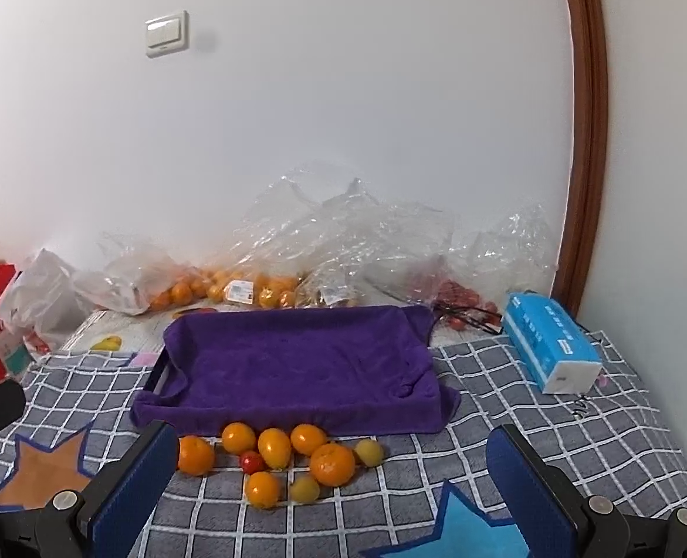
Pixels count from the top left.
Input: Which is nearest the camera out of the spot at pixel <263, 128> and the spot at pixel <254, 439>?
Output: the spot at pixel <254, 439>
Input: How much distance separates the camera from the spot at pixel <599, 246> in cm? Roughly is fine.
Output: 58 cm
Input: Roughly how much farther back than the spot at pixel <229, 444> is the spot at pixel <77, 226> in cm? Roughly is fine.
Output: 33 cm
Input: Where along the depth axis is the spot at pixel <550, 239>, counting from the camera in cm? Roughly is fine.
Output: 67 cm
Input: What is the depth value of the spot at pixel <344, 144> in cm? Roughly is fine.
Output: 61 cm
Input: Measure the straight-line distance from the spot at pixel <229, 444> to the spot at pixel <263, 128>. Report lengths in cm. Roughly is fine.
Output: 51 cm
